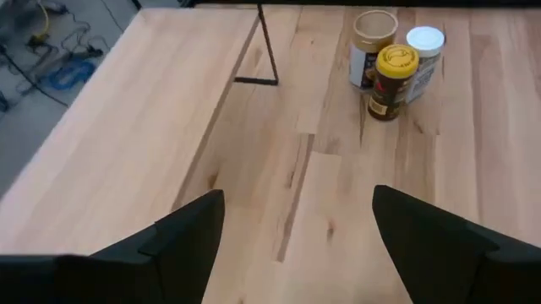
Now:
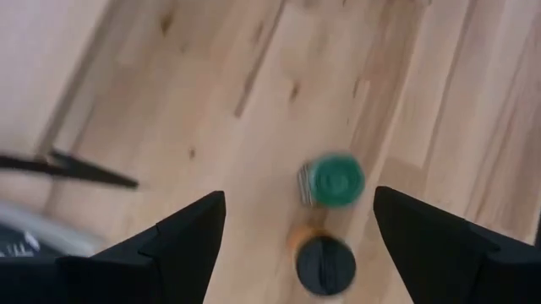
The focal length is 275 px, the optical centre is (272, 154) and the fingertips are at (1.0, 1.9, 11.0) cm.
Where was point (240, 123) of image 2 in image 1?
[283, 267]
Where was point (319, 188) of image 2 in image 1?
out of view
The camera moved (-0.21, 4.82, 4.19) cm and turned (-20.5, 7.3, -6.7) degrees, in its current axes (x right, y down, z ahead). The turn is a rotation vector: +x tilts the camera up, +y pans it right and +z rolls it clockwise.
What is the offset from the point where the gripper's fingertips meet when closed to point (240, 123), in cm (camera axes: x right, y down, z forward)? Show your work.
Same point in image 1: (283, 267)
Lens distortion: small
With the camera's turn undone = (283, 267) rotated by (20.5, -7.3, 6.7) degrees = (241, 162)
Shift in y = 162 - 123 = 39 px
Pixels from centre = 162 - 154 = 8 px
Depth = (focal length × move down - pixels from centre × move ahead) / shift = (275 × 4.82 - 8 × 4.19) / 39 = (1325.5 - 33.52) / 39 = 1291.98 / 39 = 33.1 cm
Right of the camera = (x - centre x) × depth / focal length = (240 - 272) × 33.1 / 275 = -3.9 cm
Down from the camera = (y - centre y) × depth / focal length = (123 - 154) × 33.1 / 275 = -3.7 cm
Offset = (right, down, depth) - fingertips = (-3.9, -3.7, 33.1) - (1.0, 1.9, 11.0) = (-4.9, -5.6, 22.1) cm
Would closing now pinch that exact spot? no
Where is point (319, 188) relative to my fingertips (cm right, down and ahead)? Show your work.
Same point in image 1: out of view, so can't triangulate
Depth by eye ≈ 21.2 cm
Right of the camera = (x - centre x) × depth / focal length = (319 - 272) × 21.2 / 275 = 3.6 cm
Down from the camera = (y - centre y) × depth / focal length = (188 - 154) × 21.2 / 275 = 2.6 cm
Offset = (right, down, depth) - fingertips = (3.6, 2.6, 21.2) - (1.0, 1.9, 11.0) = (2.6, 0.7, 10.2) cm
Would closing now pinch that exact spot? no
